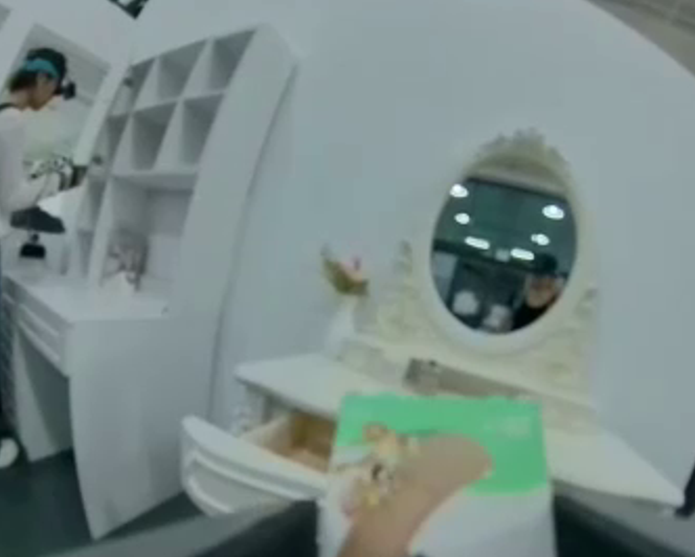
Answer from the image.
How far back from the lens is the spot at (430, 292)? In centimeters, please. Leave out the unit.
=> 92.0
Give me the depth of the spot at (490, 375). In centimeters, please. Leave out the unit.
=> 72.1
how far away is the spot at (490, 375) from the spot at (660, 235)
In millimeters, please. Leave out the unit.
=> 714
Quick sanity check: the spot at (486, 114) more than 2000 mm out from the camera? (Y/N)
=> N
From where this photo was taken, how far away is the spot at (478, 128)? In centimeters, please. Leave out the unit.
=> 96.7
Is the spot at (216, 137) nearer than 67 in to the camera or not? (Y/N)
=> Y
